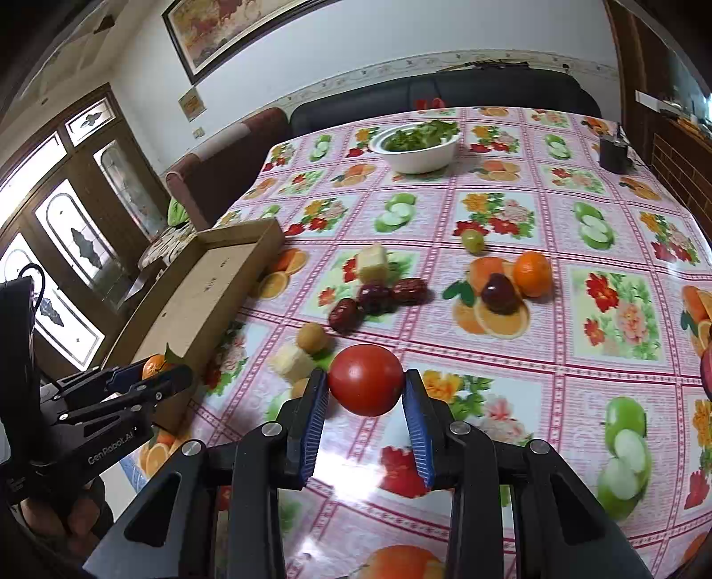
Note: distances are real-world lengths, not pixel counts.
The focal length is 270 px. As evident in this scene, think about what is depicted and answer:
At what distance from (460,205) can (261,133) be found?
1.703 metres

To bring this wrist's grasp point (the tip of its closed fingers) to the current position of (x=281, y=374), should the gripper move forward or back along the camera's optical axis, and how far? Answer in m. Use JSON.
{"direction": "forward", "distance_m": 0.064}

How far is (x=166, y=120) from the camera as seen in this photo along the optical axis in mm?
1784

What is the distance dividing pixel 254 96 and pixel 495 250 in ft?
7.342

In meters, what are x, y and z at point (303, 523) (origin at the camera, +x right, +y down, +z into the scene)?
(-0.039, 0.140, 0.134)

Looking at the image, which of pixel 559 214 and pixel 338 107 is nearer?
pixel 559 214

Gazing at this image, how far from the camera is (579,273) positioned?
0.632ft

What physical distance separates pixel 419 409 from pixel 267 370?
17.8cm

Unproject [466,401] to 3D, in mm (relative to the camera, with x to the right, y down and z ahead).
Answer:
(68, 63, 164)

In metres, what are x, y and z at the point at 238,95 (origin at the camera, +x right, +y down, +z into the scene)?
(-0.992, -1.677, 1.524)

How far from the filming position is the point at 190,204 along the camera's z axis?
1199mm

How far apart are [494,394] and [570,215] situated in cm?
23.6

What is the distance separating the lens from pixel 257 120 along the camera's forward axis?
1.411m

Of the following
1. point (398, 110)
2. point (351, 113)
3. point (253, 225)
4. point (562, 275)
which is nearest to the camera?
point (562, 275)

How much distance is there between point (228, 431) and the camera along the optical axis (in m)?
0.197

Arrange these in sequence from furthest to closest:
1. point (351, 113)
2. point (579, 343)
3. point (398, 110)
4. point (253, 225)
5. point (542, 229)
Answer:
point (351, 113)
point (398, 110)
point (253, 225)
point (542, 229)
point (579, 343)

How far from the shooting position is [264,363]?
23.8 centimetres

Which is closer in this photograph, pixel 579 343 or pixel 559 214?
pixel 579 343

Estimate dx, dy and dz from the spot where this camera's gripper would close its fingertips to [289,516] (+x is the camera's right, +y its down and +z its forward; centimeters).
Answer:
(-5.0, 10.3, 0.9)

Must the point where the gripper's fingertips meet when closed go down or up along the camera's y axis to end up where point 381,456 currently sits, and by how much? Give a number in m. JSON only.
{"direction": "down", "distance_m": 0.059}

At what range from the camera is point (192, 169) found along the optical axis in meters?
1.090

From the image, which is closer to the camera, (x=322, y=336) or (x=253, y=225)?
(x=322, y=336)

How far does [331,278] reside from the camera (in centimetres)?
28.8

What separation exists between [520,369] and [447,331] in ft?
0.212

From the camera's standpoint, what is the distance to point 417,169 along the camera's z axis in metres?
0.368

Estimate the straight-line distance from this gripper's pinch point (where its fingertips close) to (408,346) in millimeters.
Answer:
85

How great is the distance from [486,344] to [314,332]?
133 mm
